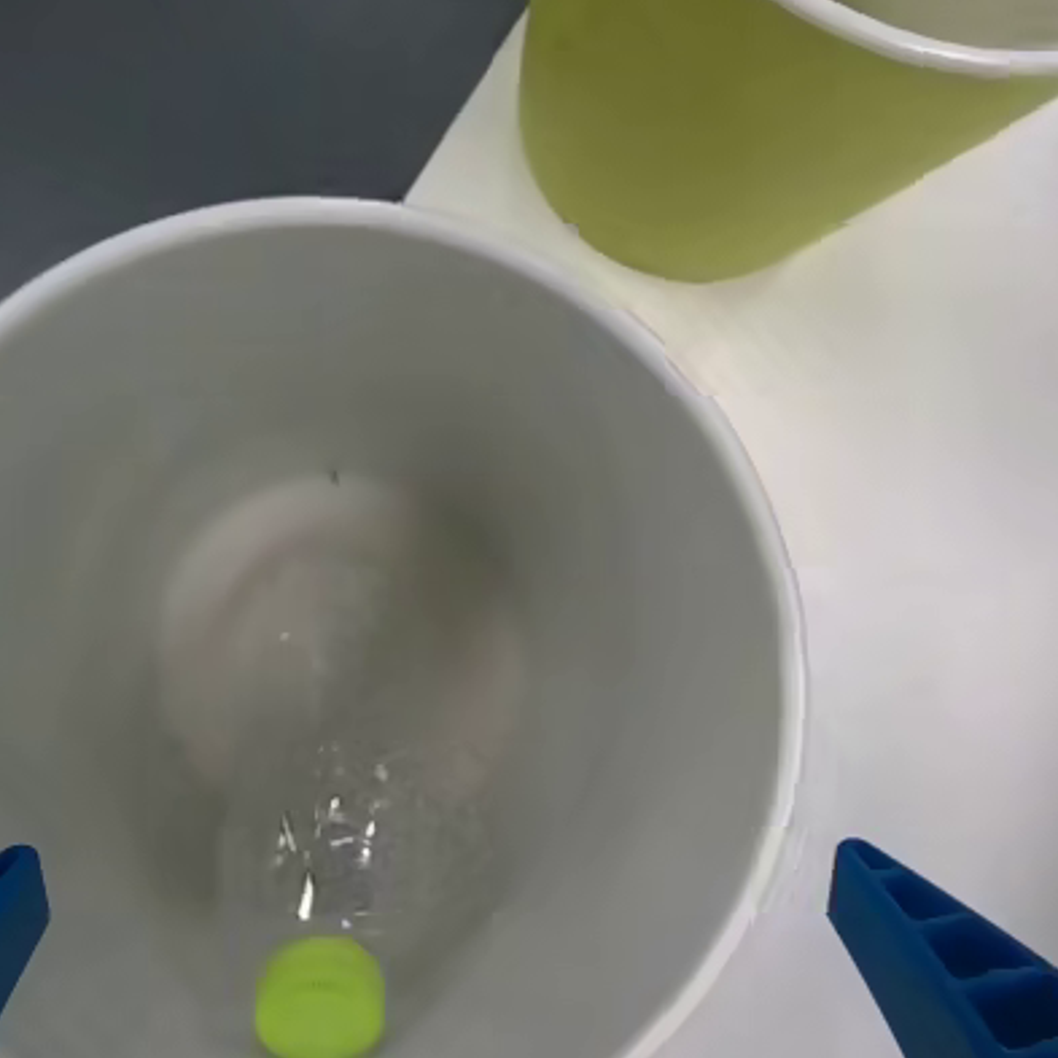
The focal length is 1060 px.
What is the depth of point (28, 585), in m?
0.294
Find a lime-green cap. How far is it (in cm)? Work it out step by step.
Pixel: (302, 1002)
Endpoints: (257, 1001), (383, 1001)
Span in pixels = 383 - 257 = 126 px
Actual span ≈ 3.1 cm
Depth = focal length * actual span / span in pixels = 1060 * 3.1 / 126 = 26.1 cm
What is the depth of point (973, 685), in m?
0.472
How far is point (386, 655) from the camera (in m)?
0.451
